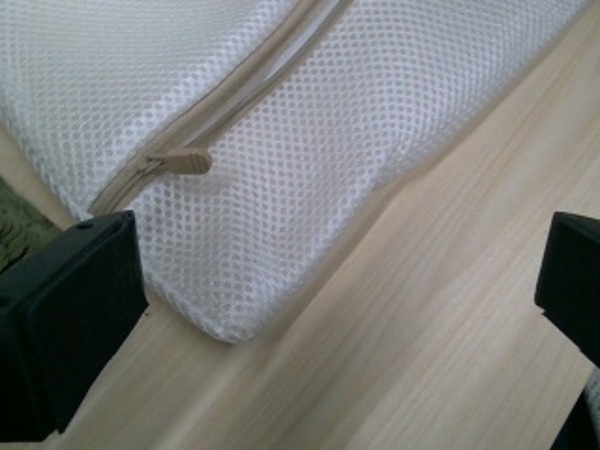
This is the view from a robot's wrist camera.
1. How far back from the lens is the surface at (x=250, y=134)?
Estimated at 17.4 centimetres.
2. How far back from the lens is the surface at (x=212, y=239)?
Estimated at 16.0 centimetres.
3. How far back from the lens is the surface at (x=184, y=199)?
Estimated at 16.2 centimetres.
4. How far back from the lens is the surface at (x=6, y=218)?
Estimated at 10.2 centimetres.
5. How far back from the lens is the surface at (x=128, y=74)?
Estimated at 17.7 centimetres.
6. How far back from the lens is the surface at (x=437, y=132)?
Estimated at 17.9 centimetres.
